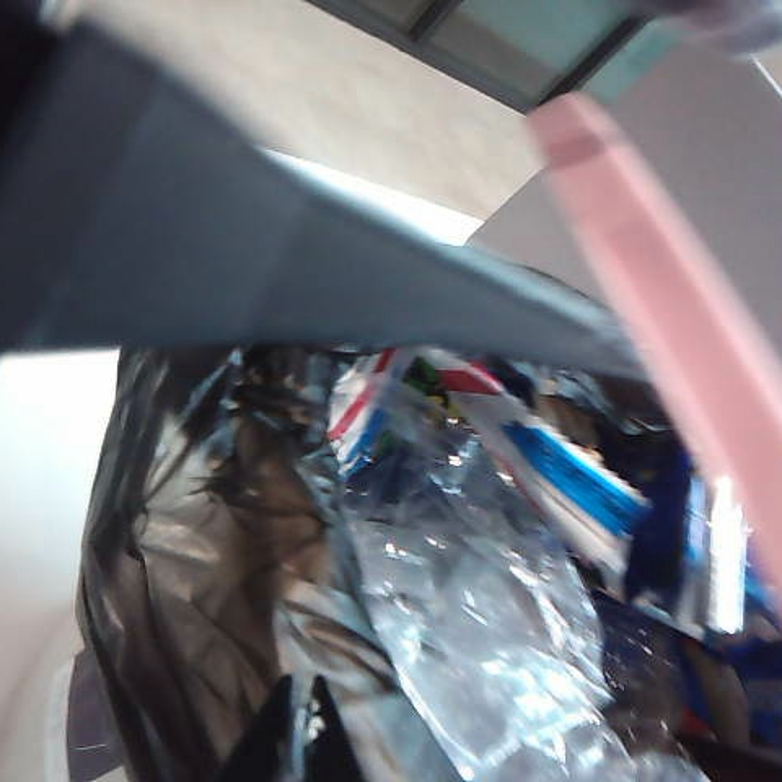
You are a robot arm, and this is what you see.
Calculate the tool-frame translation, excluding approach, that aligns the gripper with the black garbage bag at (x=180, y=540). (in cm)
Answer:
Move the gripper 2.9 centimeters to the left and 2.1 centimeters down.
